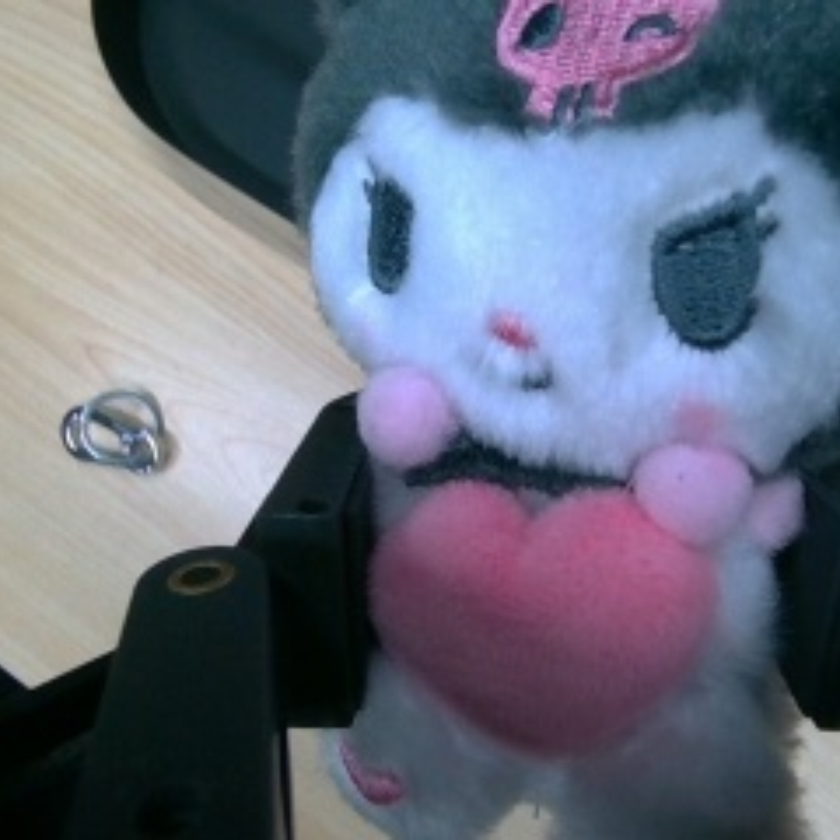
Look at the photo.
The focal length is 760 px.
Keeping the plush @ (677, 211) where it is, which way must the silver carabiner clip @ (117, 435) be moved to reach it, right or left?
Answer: right
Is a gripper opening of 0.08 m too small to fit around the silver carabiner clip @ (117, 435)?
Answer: no
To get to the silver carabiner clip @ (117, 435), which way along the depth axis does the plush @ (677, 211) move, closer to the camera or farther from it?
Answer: farther
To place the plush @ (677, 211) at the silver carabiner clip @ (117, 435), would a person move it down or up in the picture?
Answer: down
